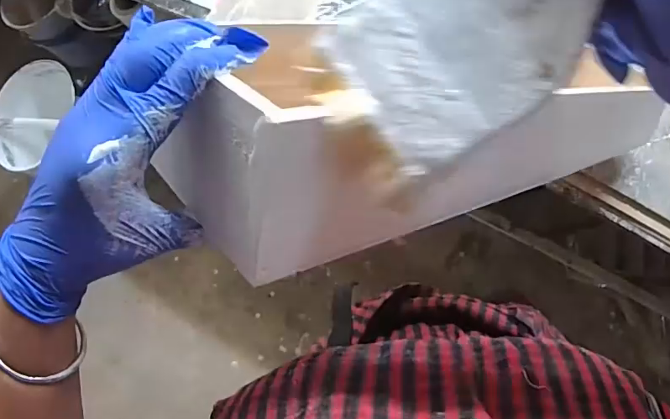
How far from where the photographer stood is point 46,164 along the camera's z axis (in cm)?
21.0

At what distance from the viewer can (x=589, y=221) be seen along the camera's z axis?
1078 mm

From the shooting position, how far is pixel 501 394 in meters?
0.241

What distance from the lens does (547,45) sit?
162mm

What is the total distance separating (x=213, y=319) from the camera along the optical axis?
1301 millimetres

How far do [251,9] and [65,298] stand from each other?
1.965ft

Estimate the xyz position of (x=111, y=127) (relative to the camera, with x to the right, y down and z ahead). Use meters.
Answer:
(-0.093, -0.034, 0.199)

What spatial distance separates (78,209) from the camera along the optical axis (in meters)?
0.204

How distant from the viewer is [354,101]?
0.639ft

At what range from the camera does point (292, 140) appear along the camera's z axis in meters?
0.183

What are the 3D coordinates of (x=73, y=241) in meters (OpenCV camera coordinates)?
(-0.117, 0.014, 0.211)

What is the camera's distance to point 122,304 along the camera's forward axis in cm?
125.2

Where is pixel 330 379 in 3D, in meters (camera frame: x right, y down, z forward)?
(-0.003, 0.090, 0.264)
